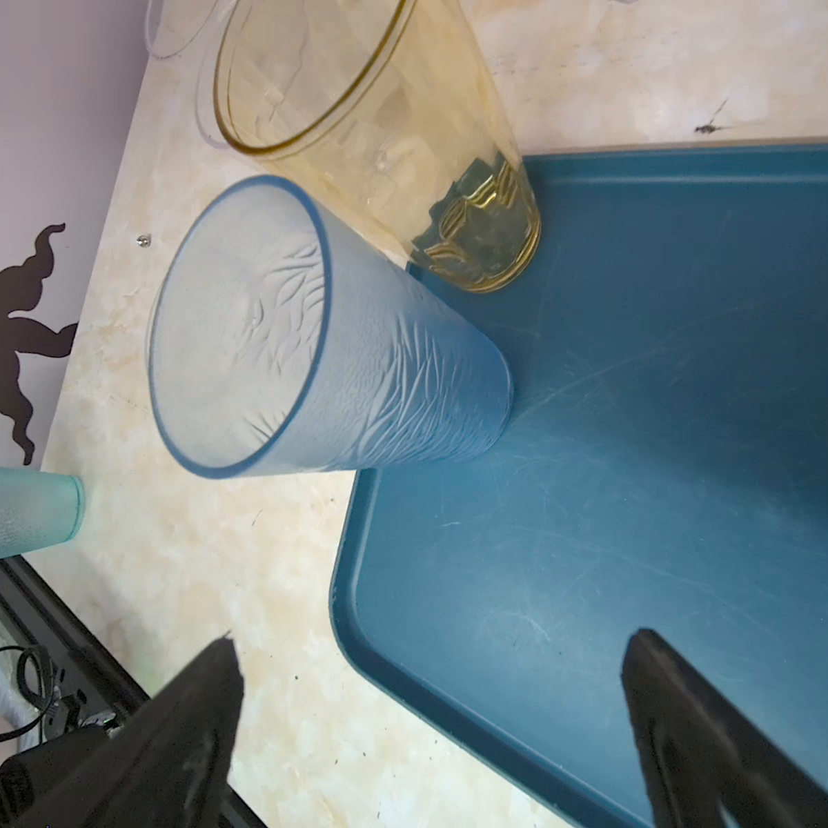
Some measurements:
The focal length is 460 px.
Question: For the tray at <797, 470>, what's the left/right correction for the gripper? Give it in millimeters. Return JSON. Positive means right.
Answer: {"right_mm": 140}

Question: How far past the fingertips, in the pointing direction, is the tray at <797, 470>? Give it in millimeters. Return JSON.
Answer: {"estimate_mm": 89}

